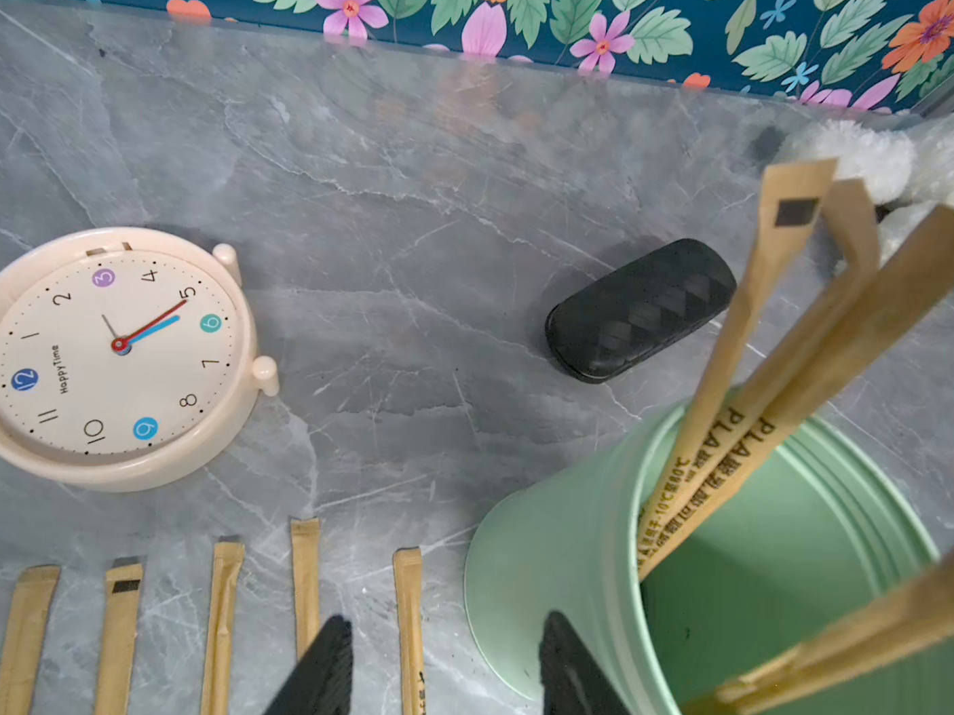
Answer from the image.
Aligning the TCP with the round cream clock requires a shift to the left.
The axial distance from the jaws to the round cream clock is 141mm.
